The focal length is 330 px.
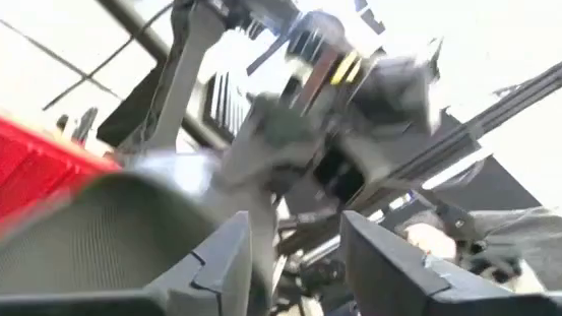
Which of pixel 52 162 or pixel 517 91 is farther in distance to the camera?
pixel 517 91

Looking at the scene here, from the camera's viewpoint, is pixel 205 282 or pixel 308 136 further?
pixel 308 136

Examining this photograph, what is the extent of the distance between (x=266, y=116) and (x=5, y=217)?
289 millimetres

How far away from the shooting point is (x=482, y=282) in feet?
0.21

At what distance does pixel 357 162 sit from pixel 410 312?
0.688 feet

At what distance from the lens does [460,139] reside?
1.864ft

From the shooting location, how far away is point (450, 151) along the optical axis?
1.893 feet

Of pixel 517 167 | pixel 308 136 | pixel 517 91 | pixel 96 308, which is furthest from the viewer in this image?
pixel 517 167

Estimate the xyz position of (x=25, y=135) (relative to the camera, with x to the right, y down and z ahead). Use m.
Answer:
(-0.220, -0.019, 0.272)

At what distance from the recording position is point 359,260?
0.295 feet

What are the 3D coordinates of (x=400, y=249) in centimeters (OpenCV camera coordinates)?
(2.8, 2.1, 7.7)

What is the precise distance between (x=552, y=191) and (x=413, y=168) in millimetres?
2004

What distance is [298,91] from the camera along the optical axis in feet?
0.82

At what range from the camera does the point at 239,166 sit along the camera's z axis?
0.773 ft

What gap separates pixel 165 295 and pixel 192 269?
0.03 m

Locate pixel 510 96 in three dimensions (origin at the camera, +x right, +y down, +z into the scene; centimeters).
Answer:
(36.5, -9.8, 53.7)

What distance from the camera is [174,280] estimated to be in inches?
2.37

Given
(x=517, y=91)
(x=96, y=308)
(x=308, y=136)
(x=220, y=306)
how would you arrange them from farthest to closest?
1. (x=517, y=91)
2. (x=308, y=136)
3. (x=220, y=306)
4. (x=96, y=308)

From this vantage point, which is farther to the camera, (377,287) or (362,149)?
(362,149)

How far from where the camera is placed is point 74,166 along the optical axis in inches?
11.96

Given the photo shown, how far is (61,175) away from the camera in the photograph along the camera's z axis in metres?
0.30

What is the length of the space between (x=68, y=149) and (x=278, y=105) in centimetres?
20.2

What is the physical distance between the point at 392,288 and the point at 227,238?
0.04 metres
